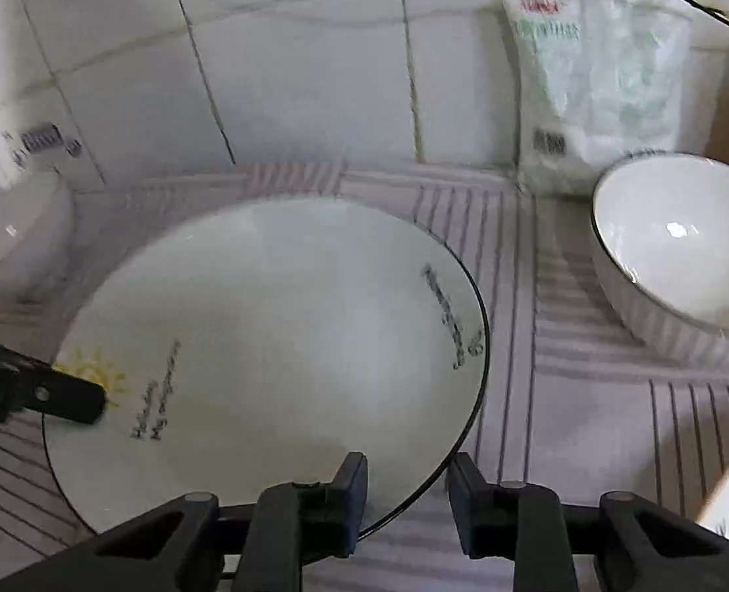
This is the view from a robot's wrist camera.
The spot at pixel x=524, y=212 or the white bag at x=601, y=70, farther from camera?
The spot at pixel x=524, y=212 is farther.
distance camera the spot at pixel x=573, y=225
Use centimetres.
The camera is 26.1 centimetres from the spot at pixel x=573, y=225.
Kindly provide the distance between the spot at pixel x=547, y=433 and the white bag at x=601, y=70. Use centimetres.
Approximately 18.4 centimetres.
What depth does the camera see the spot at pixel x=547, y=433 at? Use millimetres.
Close to 185 millimetres.
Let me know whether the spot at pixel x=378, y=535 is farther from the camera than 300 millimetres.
no
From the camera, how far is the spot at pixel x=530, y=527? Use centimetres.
7.3 centimetres or so.
